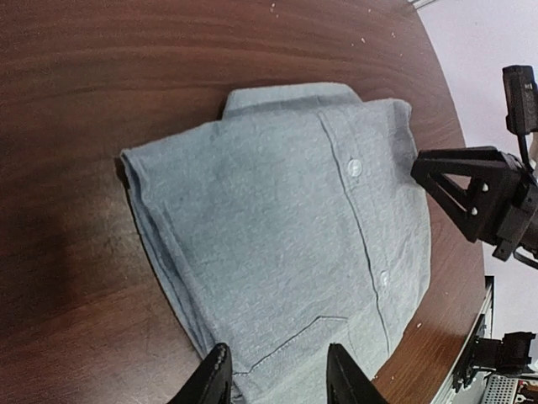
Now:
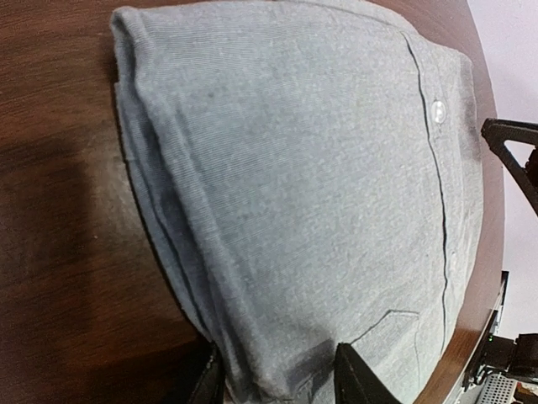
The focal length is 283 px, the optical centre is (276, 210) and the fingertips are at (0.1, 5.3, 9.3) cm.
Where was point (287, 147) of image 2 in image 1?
[227, 222]
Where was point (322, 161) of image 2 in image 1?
[250, 226]
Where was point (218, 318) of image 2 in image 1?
[197, 319]
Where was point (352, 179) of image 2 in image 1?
[273, 234]
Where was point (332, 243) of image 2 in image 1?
[263, 274]
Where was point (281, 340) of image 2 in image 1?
[237, 333]
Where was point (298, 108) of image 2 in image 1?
[233, 196]
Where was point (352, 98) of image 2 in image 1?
[271, 181]
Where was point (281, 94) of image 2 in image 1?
[221, 190]
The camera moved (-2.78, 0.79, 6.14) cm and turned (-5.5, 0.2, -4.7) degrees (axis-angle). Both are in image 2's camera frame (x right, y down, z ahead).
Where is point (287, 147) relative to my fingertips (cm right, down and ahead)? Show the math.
In image 1: (227, 222)
Lens distortion: small
Corrected for the turn = (227, 222) rotated by (5.5, -0.2, 4.7) degrees = (226, 191)
Parallax in x = 226 − 287 = -61 px
Pixels from centre = 226 − 276 = -50 px
Depth = (focal length × move right − pixels from centre × move ahead) / parallax = (283 × (-2.78) − (-50) × 6.14) / (-61) = (-786.74 − (-307)) / (-61) = -479.74 / (-61) = 7.9 cm
Right of the camera = (x − centre x) × depth / focal length = (287 − 276) × 7.9 / 283 = 0.3 cm
Down from the camera = (y − centre y) × depth / focal length = (147 − 210) × 7.9 / 283 = -1.8 cm
Offset = (right, down, depth) − fingertips = (0.3, -1.8, 7.9) − (0.1, 5.3, 9.3) = (0.2, -7.1, -1.4) cm
Between the fingers? no
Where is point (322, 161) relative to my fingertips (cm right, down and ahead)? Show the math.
In image 1: (250, 226)
Lens distortion: small
Corrected for the turn = (250, 226) rotated by (5.5, -0.2, 4.7) degrees = (249, 197)
Parallax in x = 249 − 322 = -73 px
Pixels from centre = 249 − 276 = -27 px
Depth = (focal length × move right − pixels from centre × move ahead) / parallax = (283 × (-2.78) − (-27) × 6.14) / (-73) = (-786.74 − (-165.78)) / (-73) = -620.96 / (-73) = 8.5 cm
Right of the camera = (x − centre x) × depth / focal length = (322 − 276) × 8.5 / 283 = 1.4 cm
Down from the camera = (y − centre y) × depth / focal length = (161 − 210) × 8.5 / 283 = -1.5 cm
Offset = (right, down, depth) − fingertips = (1.4, -1.5, 8.5) − (0.1, 5.3, 9.3) = (1.3, -6.8, -0.8) cm
Between the fingers? no
